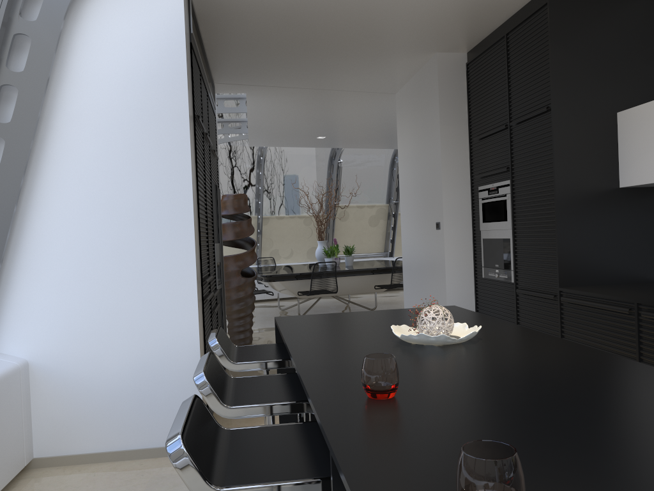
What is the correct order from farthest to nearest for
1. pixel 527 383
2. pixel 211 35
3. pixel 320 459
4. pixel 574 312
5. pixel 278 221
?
pixel 278 221 → pixel 211 35 → pixel 574 312 → pixel 527 383 → pixel 320 459

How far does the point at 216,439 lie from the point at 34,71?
8.66 feet

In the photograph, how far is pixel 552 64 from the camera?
3819 mm

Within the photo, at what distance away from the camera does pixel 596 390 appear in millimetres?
1426

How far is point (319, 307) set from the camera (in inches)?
401

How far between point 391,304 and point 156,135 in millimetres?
7297

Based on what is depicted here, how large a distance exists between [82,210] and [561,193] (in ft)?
10.1

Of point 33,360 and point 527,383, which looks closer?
point 527,383

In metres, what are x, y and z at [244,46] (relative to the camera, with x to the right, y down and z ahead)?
(-0.69, -1.68, 4.78)

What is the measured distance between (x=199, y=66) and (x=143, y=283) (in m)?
1.74

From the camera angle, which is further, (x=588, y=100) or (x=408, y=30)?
(x=408, y=30)

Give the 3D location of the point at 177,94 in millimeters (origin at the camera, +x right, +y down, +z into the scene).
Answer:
(-892, -900, 3375)

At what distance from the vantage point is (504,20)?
175 inches

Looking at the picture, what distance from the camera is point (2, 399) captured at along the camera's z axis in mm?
2932

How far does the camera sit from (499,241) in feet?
15.4

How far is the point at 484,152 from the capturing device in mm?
4933

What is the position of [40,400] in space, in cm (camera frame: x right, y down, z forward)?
(-167, 90, 330)

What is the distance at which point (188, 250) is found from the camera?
3394 millimetres

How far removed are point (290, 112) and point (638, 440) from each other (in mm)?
6709

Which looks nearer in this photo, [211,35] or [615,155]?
[615,155]

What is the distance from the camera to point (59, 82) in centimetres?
329

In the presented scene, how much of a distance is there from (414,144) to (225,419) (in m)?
3.45

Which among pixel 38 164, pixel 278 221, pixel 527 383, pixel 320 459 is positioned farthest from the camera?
pixel 278 221
